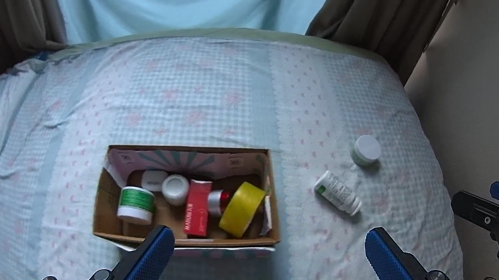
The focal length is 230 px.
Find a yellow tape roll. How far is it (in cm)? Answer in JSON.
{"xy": [243, 206], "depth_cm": 35.2}
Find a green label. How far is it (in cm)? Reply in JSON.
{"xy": [132, 198], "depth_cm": 34.3}
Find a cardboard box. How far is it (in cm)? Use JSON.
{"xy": [224, 166], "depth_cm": 42.7}
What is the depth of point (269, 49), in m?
0.668
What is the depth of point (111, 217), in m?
0.336
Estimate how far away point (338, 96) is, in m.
0.620
